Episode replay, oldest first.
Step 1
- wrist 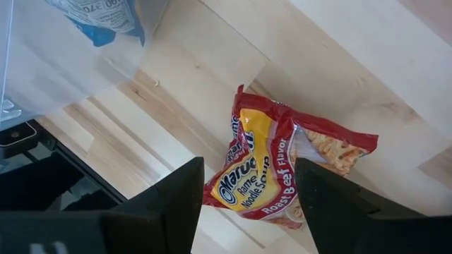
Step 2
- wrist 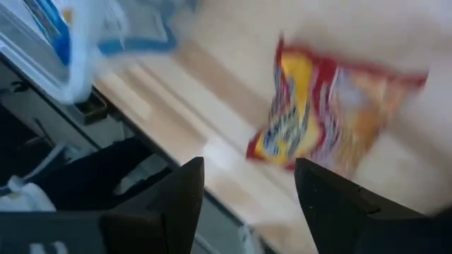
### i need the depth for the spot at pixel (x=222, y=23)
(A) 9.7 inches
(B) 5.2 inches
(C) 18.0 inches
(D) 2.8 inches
(A) 9.7 inches

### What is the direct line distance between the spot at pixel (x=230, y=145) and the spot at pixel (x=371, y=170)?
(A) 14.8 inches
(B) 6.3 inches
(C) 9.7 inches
(B) 6.3 inches

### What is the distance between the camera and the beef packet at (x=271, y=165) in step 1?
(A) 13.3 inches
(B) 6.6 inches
(B) 6.6 inches

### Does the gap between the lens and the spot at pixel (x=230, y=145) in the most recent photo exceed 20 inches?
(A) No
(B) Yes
(A) No

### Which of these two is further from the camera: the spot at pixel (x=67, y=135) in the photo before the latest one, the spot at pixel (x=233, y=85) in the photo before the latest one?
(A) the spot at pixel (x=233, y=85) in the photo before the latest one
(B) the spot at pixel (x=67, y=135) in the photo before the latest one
(B) the spot at pixel (x=67, y=135) in the photo before the latest one

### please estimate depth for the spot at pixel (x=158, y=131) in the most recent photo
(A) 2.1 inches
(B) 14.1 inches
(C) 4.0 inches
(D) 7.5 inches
(B) 14.1 inches

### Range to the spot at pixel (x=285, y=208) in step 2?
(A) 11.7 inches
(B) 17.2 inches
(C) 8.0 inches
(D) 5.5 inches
(A) 11.7 inches

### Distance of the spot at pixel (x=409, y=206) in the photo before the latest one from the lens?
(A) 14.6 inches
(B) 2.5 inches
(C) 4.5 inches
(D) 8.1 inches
(D) 8.1 inches

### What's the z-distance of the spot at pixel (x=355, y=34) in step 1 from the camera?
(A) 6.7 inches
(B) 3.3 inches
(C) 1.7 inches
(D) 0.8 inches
(A) 6.7 inches

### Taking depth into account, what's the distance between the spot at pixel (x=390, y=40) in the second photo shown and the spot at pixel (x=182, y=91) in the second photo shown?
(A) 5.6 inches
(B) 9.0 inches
(B) 9.0 inches

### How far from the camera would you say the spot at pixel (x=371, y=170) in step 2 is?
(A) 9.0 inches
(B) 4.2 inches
(A) 9.0 inches

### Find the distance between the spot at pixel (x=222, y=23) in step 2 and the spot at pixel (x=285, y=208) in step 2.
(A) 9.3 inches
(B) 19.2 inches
(A) 9.3 inches

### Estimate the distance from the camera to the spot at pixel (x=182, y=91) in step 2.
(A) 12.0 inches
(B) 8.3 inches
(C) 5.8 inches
(A) 12.0 inches

